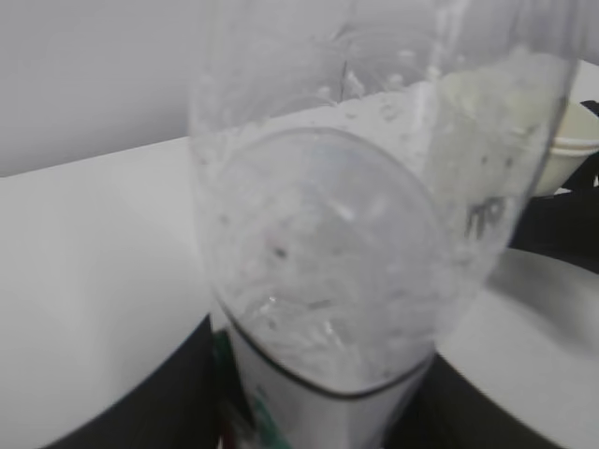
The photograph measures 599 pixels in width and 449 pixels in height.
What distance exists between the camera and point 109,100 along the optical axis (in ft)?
1.168

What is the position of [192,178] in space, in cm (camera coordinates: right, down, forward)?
(-7.9, -2.3, 34.1)

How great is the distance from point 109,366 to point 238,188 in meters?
0.133

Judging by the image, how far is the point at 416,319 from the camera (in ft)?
0.826

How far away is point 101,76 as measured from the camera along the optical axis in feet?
1.125

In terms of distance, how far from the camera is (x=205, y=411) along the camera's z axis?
8.5cm

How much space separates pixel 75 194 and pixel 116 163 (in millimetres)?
46

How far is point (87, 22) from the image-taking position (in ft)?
1.046

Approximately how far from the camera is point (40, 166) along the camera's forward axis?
0.350 meters

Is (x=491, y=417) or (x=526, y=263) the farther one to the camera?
(x=526, y=263)

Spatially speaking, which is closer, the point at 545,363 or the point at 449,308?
the point at 545,363

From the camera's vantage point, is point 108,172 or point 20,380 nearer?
point 20,380

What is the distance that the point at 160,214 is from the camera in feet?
1.003

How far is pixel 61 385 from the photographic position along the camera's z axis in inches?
7.91

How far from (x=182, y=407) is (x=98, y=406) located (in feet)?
0.478

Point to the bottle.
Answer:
(357, 234)

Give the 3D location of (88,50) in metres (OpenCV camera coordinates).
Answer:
(-0.149, -0.112, 0.328)

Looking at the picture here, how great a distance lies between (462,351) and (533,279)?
8.3cm
